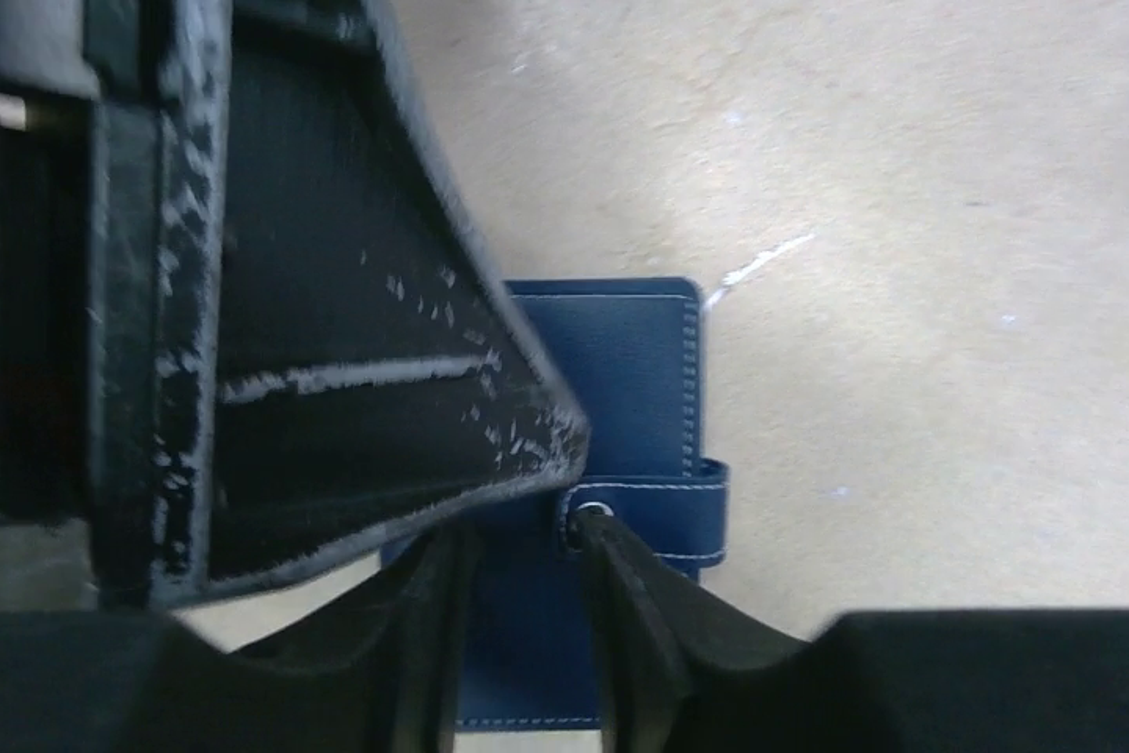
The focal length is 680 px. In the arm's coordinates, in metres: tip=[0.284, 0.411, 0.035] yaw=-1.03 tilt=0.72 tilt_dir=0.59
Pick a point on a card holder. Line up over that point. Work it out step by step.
Card holder: pixel (628, 361)
Where the gripper would land: (526, 544)
Gap right in the image ≈ 0.023 m
Gap up in the image ≈ 0.041 m
Image right, in the arm's axes = (cos(yaw), sin(yaw)) = (cos(-1.03), sin(-1.03)) = (0.515, -0.857)
Image up, in the arm's axes = (-sin(yaw), cos(yaw)) = (0.857, 0.515)
Move = gap right × image right + gap up × image up = 0.023 × (0.515, -0.857) + 0.041 × (0.857, 0.515) = (0.047, 0.001) m
Goal = tip + move = (0.284, 0.411) + (0.047, 0.001) = (0.331, 0.412) m
Distance to move = √(0.047² + 0.001²) = 0.047 m
Already lined up (within 0.02 m)? 0.047 ≥ 0.02, so no
